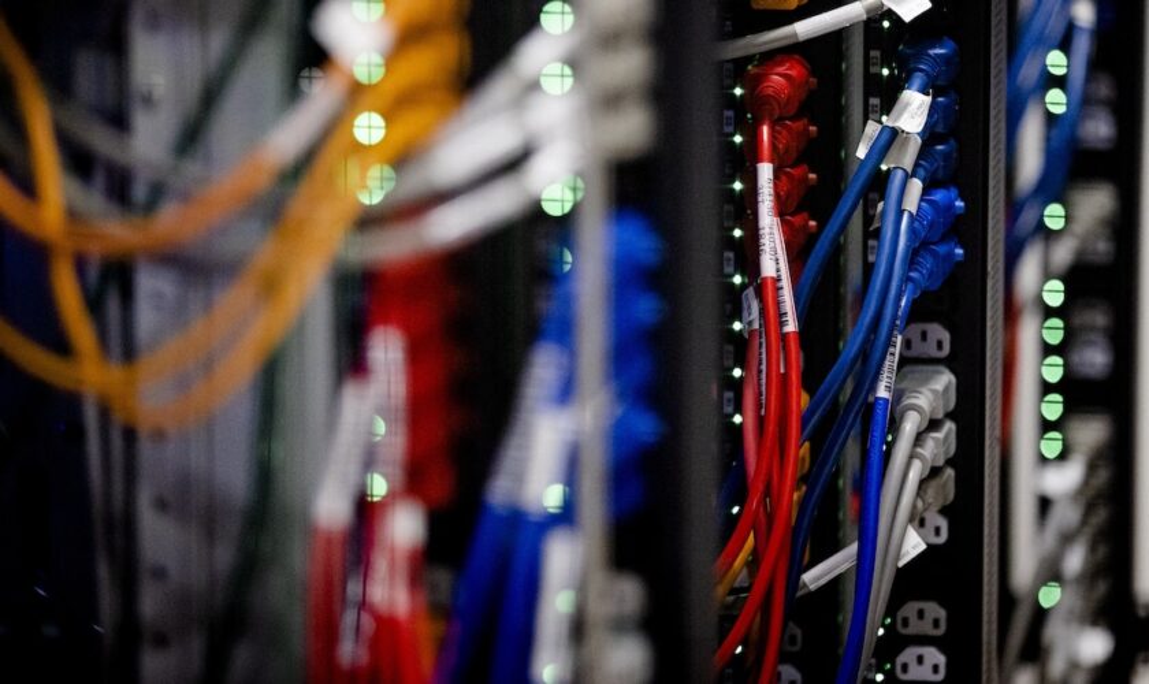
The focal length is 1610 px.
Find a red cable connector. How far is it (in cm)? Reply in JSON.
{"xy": [777, 86], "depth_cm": 85.3}
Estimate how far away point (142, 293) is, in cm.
62.0
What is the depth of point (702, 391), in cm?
60.7
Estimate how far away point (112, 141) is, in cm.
62.5
